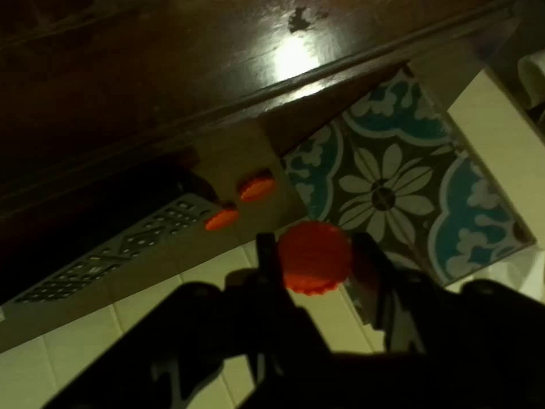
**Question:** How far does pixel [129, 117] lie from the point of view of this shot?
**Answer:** around 20.0 cm

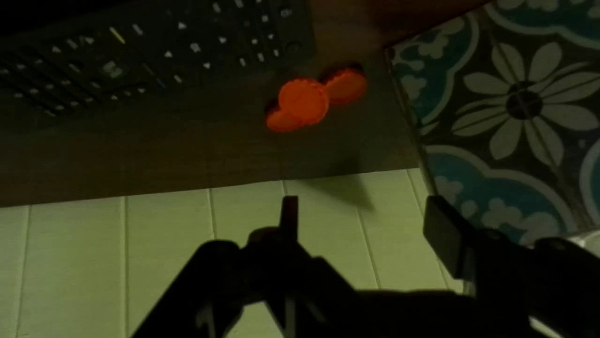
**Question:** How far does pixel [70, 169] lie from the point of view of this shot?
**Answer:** around 27.0 cm

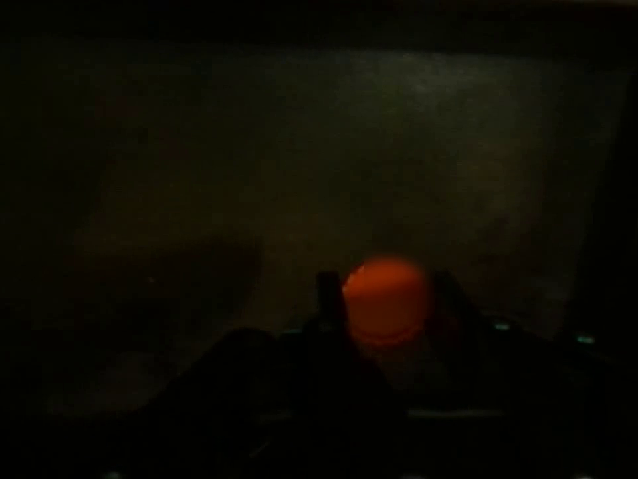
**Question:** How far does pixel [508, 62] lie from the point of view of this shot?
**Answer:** around 26.8 cm

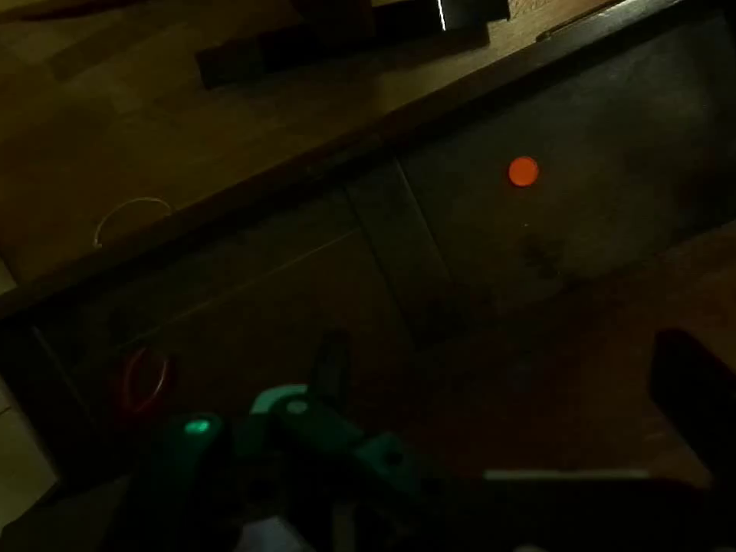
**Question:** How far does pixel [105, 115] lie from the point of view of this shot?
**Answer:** around 129.3 cm

